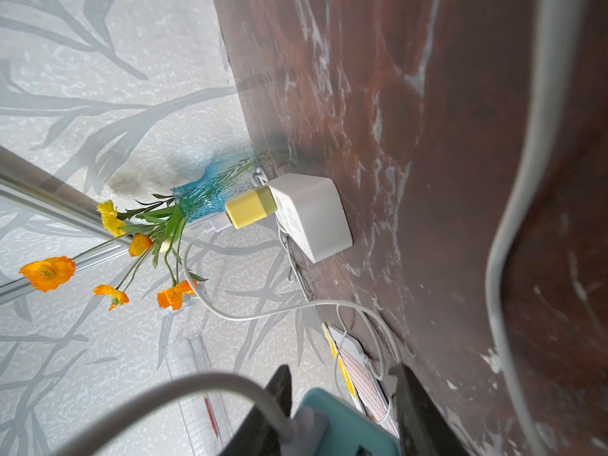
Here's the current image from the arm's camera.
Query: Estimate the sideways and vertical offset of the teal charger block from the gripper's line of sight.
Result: Right by 3 millimetres, down by 13 millimetres.
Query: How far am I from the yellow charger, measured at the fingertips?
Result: 198 millimetres.
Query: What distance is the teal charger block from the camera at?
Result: 90 millimetres.
